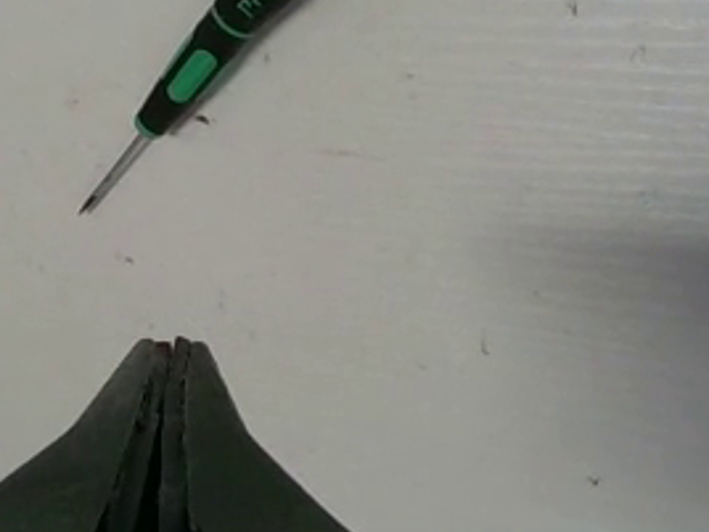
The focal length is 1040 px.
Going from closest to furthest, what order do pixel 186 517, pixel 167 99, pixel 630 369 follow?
pixel 186 517 → pixel 630 369 → pixel 167 99

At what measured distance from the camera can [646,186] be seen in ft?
0.754

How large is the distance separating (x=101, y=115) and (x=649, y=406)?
0.569 ft

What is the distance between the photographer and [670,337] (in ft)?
0.787

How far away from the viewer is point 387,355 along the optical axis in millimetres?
283

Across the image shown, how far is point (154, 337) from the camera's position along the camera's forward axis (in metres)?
0.332

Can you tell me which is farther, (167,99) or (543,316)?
(167,99)

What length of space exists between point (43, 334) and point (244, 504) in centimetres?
29.4

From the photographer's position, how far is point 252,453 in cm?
10.1

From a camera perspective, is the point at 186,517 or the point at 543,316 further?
the point at 543,316

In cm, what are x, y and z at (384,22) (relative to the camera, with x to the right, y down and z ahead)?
(0.7, -5.8, 24.7)

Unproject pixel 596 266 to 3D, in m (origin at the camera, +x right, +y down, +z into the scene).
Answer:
(0.054, 0.000, 0.242)

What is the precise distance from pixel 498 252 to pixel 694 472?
0.067 metres

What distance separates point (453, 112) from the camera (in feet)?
0.808

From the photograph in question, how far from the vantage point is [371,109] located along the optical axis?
0.845ft

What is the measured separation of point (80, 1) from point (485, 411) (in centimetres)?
16.3

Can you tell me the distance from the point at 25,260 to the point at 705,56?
234mm

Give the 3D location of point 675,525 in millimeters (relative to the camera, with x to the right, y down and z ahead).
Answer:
(75, 61, 257)

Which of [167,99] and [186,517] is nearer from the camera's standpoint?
[186,517]

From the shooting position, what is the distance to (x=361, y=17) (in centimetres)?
25.0

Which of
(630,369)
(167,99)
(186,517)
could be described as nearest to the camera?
(186,517)

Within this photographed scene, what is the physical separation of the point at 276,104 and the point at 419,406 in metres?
0.089

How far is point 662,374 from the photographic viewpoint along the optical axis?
24.4cm
